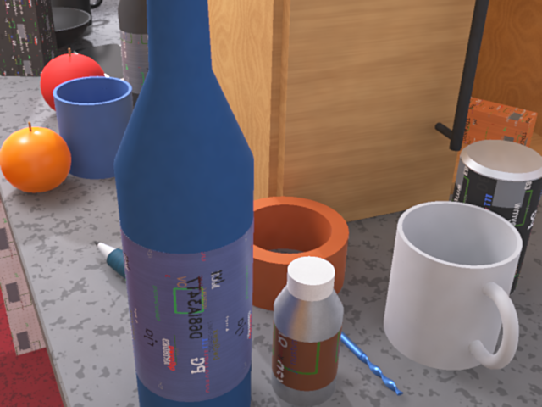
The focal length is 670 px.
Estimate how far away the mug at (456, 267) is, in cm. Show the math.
True size ≈ 12.6 cm
Edge pixels: (447, 369), (462, 202)
Apparent size = √((462 - 447)² + (369 - 202)²) = 168 px
Distance from the camera = focal length × true size / apparent size = 670 × 12.6 / 168 = 50.2 cm
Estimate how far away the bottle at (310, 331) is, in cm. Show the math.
True size ≈ 4.4 cm
Edge pixels: (272, 330), (340, 333)
Apparent size = √((340 - 272)² + (333 - 330)²) = 68 px
Distance from the camera = focal length × true size / apparent size = 670 × 4.4 / 68 = 43.4 cm
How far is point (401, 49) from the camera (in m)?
0.58
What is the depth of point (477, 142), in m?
0.54
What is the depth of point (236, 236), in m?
0.36
